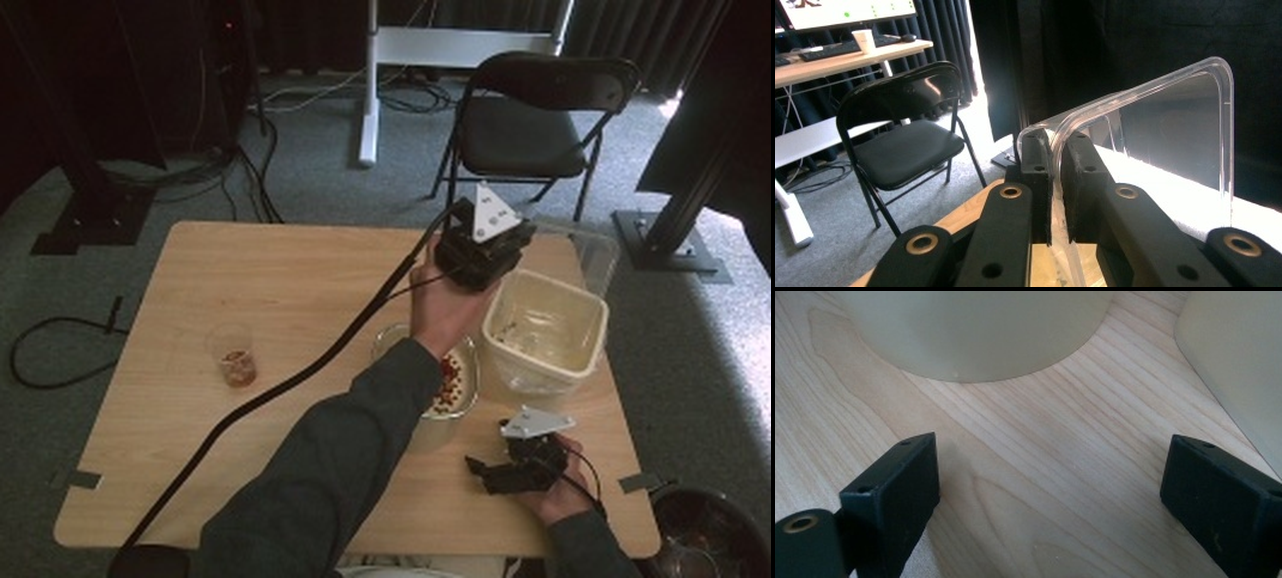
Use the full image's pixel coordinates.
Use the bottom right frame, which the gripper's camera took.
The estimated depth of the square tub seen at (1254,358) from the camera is 10 cm.
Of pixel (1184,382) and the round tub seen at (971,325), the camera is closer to the round tub seen at (971,325).
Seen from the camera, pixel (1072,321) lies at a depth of 12 cm.
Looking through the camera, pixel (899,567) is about 7 cm away.
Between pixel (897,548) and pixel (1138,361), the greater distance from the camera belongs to pixel (1138,361).
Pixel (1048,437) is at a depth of 11 cm.
